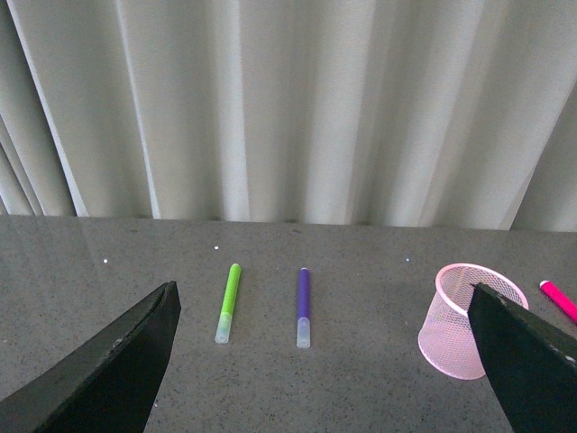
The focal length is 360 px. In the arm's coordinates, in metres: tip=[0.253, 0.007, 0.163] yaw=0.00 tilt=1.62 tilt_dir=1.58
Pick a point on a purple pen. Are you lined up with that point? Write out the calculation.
Purple pen: at (304, 304)
Where the gripper would land if it went straight down: below the picture
Offset right in the picture ~ 0.019 m
Offset up in the picture ~ 0.291 m
Picture right, in the arm's axes = (cos(yaw), sin(yaw)) = (cos(0.00), sin(0.00)) = (1.000, 0.000)
Picture up, in the arm's axes = (-sin(yaw), cos(yaw)) = (0.000, 1.000)
Move = offset right * picture right + offset up * picture up = 0.019 * (1.000, 0.000) + 0.291 * (0.000, 1.000) = (0.019, 0.291) m
Goal = tip + move = (0.253, 0.007) + (0.019, 0.291) = (0.272, 0.298) m
Distance to move = sqrt(0.019**2 + 0.291**2) = 0.292 m
Lined up (within 0.02 m)? 0.292 >= 0.02, so no
